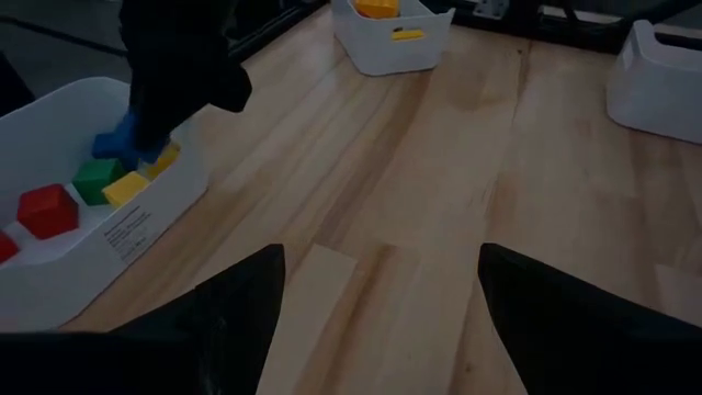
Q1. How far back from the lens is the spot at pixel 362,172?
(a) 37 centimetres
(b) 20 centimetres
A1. a

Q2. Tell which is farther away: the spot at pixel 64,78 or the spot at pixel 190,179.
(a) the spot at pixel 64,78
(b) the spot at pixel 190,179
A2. a

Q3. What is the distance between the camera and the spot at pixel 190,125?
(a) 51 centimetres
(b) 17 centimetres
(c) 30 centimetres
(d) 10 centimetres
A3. c

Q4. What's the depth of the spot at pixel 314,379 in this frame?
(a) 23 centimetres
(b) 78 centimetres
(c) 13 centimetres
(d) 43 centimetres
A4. a

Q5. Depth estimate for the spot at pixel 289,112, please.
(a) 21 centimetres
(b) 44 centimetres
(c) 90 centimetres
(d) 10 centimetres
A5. b

